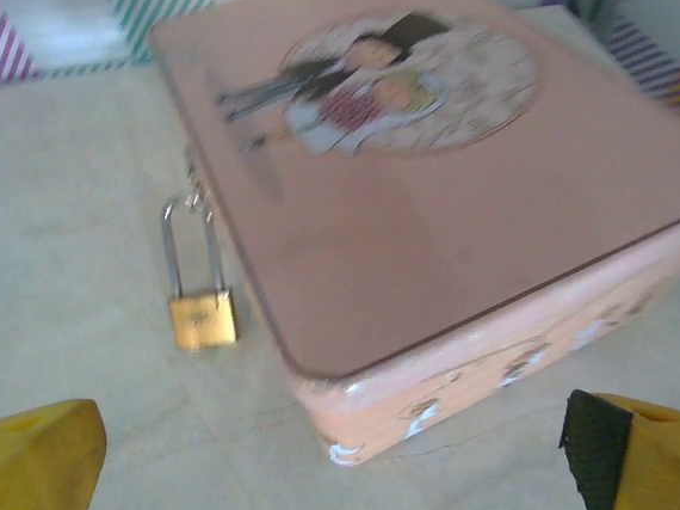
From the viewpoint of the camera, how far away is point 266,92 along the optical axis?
21.0 centimetres

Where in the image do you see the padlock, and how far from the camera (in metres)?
(201, 318), 0.222 metres

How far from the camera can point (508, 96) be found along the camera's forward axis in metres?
0.197

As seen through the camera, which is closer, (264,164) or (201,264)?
(264,164)

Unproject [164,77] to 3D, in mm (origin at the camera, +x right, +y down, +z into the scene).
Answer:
(-85, -86, 223)

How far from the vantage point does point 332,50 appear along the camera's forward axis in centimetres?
22.8

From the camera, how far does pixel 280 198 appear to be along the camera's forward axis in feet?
0.554

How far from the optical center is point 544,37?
22.1cm

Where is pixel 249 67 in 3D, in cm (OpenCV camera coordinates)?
(-4.4, -9.1, 22.3)

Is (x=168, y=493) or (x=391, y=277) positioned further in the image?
(x=168, y=493)

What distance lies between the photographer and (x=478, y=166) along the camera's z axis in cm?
17.4

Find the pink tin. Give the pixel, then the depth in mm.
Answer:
[453,233], 156 mm

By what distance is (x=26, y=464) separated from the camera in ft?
0.233

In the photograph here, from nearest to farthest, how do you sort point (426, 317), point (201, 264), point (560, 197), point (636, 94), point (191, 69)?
point (426, 317)
point (560, 197)
point (636, 94)
point (191, 69)
point (201, 264)

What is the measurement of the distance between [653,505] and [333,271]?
0.319 ft

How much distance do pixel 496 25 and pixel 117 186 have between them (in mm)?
247

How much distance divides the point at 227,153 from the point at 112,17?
12.14 inches

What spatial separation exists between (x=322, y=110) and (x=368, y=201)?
2.23 inches

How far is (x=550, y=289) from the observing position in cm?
14.4
